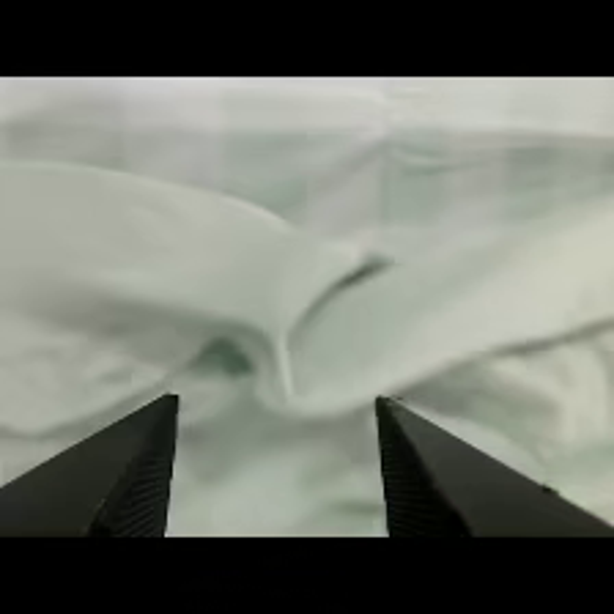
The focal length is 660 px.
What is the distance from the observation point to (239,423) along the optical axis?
11.44 inches

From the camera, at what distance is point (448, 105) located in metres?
0.320

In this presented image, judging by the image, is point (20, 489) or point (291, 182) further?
point (291, 182)

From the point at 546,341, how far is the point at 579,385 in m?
0.049

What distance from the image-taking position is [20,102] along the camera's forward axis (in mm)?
225

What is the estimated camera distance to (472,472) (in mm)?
89

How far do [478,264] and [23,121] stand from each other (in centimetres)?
22.7

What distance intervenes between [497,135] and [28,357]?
25.0 cm

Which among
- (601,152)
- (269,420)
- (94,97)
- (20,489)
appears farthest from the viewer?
(601,152)

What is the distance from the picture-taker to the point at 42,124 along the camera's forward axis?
230mm

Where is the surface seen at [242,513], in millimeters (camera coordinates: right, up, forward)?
(-20, -90, 300)

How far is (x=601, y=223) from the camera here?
1.283ft

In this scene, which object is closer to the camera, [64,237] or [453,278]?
[64,237]

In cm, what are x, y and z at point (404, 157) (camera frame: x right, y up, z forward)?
(5.6, 7.6, 31.1)

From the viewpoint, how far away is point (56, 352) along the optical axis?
0.245 metres

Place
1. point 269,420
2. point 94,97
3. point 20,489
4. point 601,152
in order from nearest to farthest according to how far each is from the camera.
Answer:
1. point 20,489
2. point 94,97
3. point 269,420
4. point 601,152

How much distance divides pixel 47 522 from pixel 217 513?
0.230m

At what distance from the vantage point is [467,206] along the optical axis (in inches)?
13.21

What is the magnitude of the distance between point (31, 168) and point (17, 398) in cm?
8.3

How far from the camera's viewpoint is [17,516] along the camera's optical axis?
74 mm

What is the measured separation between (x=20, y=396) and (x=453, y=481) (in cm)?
19.5

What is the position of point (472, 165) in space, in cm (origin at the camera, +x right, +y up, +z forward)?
(9.5, 7.7, 33.3)

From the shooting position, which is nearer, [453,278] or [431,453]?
[431,453]
